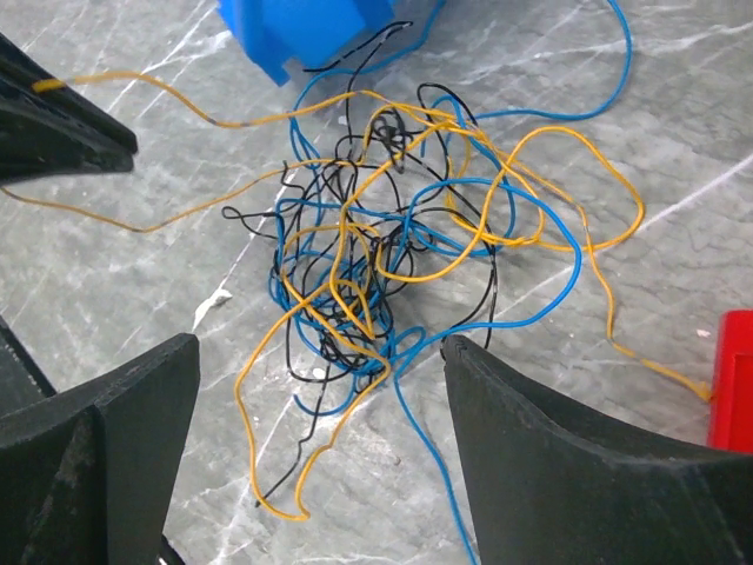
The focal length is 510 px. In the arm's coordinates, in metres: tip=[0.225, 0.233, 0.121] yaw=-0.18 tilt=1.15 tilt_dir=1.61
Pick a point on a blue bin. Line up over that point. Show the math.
Blue bin: at (282, 30)
Going straight down, the gripper lands at: (425, 366)
Gap right in the picture ≈ -0.052 m
Gap up in the picture ≈ 0.166 m
Picture right, in the arm's axes = (cos(yaw), sin(yaw)) = (cos(-0.18), sin(-0.18)) = (0.984, -0.179)
Picture up, in the arm's axes = (-sin(yaw), cos(yaw)) = (0.179, 0.984)
Move = gap right · picture right + gap up · picture up = -0.052 · (0.984, -0.179) + 0.166 · (0.179, 0.984) = (-0.021, 0.173) m
Target = tip + move = (0.225, 0.233) + (-0.021, 0.173) = (0.204, 0.406) m
Length of the move = √((-0.021)² + 0.173²) = 0.174 m
Lined up already (within 0.02 m)? 0.174 ≥ 0.02, so no
